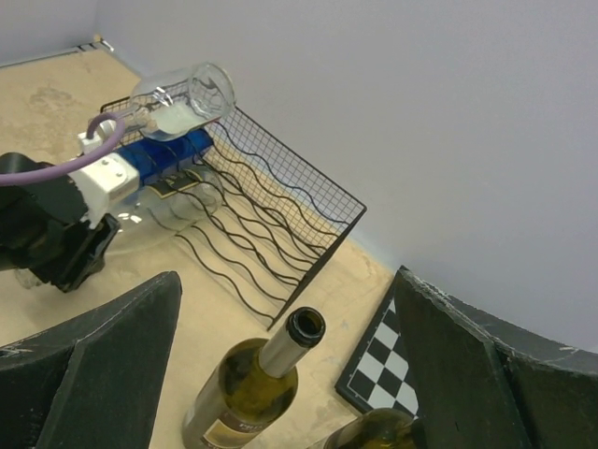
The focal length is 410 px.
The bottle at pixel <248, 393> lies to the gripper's left.
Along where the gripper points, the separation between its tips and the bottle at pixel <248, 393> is 51 millimeters.
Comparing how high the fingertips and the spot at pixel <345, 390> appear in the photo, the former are higher.
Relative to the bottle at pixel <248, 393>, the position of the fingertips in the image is higher.
